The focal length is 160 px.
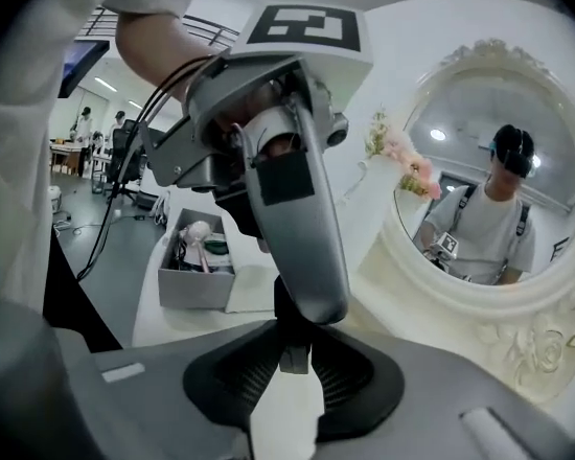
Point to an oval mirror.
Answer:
(495, 200)

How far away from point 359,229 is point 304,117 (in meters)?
0.26

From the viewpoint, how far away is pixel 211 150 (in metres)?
0.10

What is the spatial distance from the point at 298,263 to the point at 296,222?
0.075 feet

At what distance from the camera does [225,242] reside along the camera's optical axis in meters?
0.36

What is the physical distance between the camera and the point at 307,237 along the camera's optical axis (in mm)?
80

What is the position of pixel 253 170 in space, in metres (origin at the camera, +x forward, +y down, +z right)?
(0.078, -0.030, -0.017)

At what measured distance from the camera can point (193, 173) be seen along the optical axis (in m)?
0.11

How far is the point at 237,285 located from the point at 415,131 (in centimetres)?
56.8

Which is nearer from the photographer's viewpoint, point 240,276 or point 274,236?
point 274,236

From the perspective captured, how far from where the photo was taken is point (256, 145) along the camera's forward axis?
0.08 meters

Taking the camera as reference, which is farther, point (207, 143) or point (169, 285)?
point (169, 285)

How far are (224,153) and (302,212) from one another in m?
0.08

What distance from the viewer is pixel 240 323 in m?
0.19

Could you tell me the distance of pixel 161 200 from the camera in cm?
217.4

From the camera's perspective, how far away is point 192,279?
15.9 cm

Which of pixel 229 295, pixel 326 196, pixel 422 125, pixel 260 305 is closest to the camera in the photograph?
pixel 326 196

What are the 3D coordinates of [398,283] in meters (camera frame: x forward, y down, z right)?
(0.264, 0.106, 0.224)
